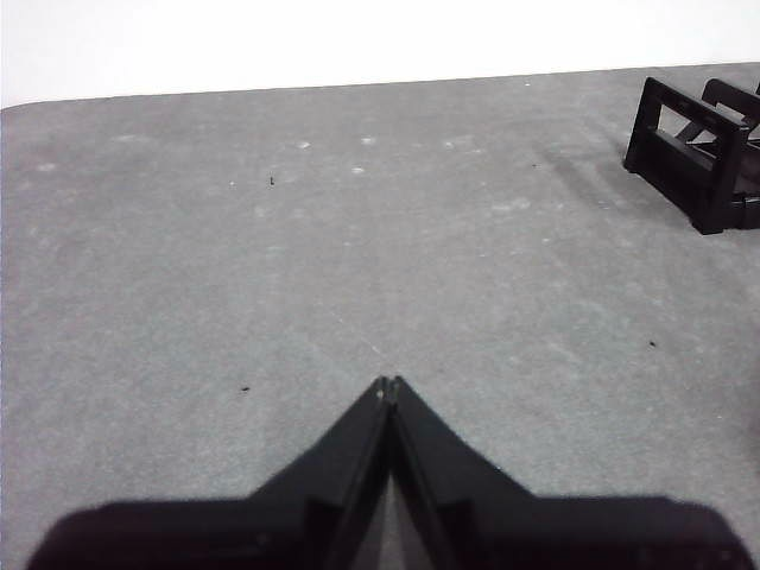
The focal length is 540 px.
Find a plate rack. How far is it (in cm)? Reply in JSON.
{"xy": [696, 149], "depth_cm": 42.1}
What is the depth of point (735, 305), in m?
0.32
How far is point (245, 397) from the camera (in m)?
0.27
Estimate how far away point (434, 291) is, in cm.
34.0
